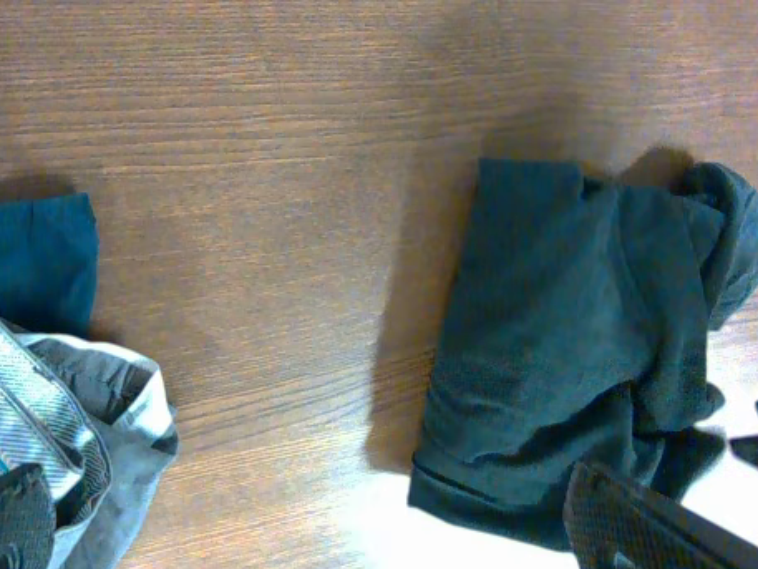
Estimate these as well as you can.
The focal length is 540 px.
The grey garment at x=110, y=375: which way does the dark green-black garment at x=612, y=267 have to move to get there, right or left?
left
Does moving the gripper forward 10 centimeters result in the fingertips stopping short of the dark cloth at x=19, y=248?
yes
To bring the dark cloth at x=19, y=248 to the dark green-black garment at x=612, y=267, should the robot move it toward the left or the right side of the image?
right
